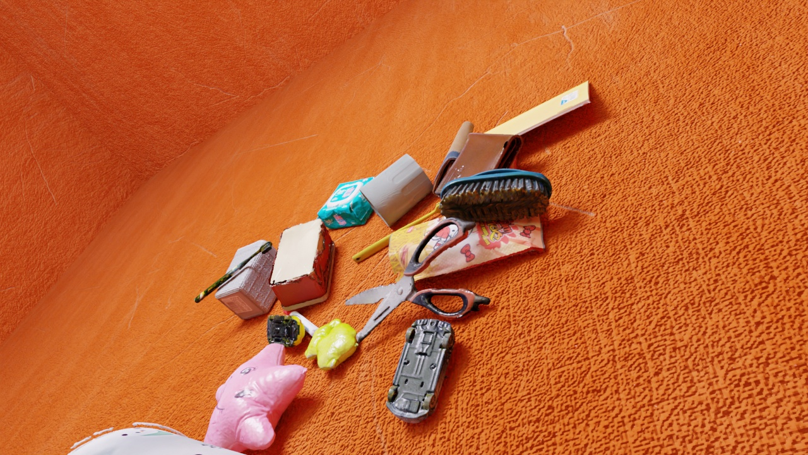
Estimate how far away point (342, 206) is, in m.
1.101
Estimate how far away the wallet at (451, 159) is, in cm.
97.7
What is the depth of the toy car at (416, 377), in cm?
64.4
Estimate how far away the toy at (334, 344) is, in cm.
80.9
